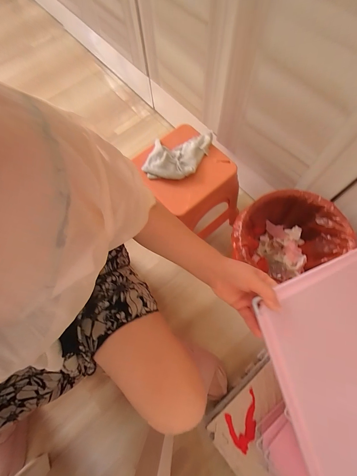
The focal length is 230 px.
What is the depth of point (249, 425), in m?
0.574
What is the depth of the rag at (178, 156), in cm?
59.7
